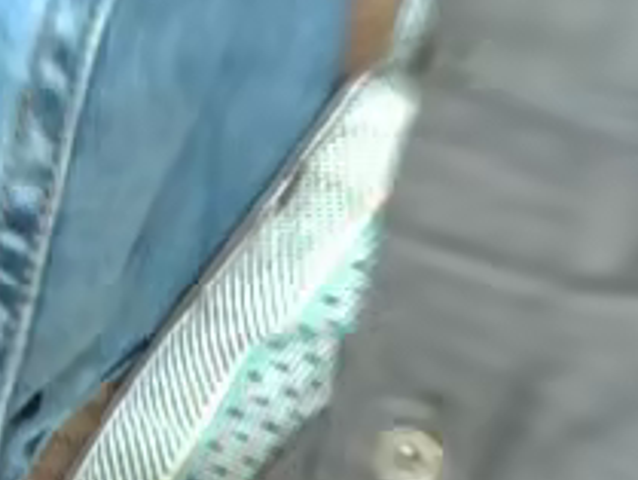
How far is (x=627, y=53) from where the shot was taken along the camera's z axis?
230mm

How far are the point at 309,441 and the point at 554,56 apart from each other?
108 mm

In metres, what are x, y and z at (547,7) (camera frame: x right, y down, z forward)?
(0.054, -0.054, 0.232)

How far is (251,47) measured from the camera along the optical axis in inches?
8.54

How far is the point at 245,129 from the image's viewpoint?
22.1 centimetres

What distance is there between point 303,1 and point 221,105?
30mm

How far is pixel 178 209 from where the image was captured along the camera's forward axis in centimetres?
21.9

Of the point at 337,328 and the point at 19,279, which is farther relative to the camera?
the point at 337,328

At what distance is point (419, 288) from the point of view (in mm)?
235

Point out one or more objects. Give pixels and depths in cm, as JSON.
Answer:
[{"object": "button", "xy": [407, 450], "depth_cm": 23.5}]

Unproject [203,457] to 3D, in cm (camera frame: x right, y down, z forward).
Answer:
(-2.7, 5.2, 24.1)

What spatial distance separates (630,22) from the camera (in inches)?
9.07

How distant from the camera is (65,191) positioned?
0.624ft

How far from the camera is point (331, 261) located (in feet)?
0.78

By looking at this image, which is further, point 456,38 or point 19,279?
point 456,38

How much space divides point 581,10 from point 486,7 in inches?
0.87

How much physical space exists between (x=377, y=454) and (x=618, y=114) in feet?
0.33
